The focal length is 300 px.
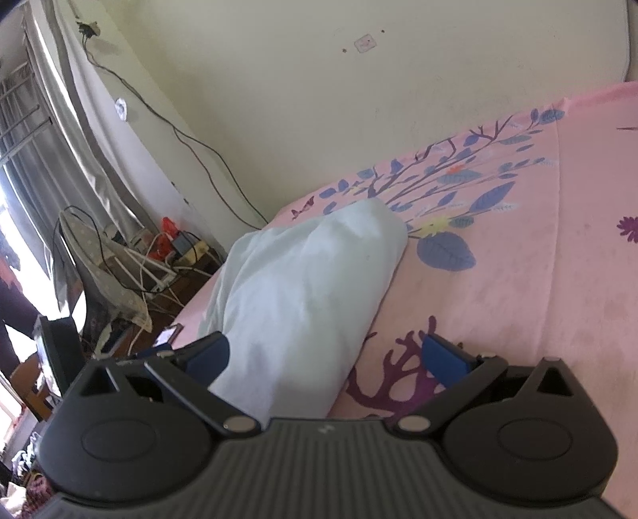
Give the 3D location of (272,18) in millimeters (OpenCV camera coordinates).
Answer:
(-103, -447, 402)

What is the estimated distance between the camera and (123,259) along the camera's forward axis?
667mm

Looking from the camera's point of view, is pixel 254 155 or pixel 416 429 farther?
pixel 254 155

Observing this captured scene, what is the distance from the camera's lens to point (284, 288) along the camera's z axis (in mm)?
211

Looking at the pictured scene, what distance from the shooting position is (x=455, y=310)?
6.50 inches

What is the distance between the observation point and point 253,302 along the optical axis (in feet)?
0.762

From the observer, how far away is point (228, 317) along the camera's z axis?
252 mm

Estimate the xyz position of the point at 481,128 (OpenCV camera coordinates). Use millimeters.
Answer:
(234, -205, 378)

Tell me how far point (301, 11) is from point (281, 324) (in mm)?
504

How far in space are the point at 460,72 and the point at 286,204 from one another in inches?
20.77

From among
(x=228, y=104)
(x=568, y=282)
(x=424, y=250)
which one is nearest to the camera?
(x=568, y=282)

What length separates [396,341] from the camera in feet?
0.571

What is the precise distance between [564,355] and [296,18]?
572mm

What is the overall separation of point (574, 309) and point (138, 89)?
1017 mm

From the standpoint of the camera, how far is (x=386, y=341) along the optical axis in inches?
7.08

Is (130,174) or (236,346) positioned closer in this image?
(236,346)

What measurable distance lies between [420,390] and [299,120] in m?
0.556

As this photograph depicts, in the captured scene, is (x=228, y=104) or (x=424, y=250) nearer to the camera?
(x=424, y=250)

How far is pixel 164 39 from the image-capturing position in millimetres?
538

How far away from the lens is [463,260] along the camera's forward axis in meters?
0.194

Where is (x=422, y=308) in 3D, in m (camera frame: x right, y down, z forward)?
(0.060, 0.030, 0.183)

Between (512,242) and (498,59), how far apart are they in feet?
1.007

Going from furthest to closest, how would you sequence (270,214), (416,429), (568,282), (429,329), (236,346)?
(270,214)
(236,346)
(429,329)
(568,282)
(416,429)
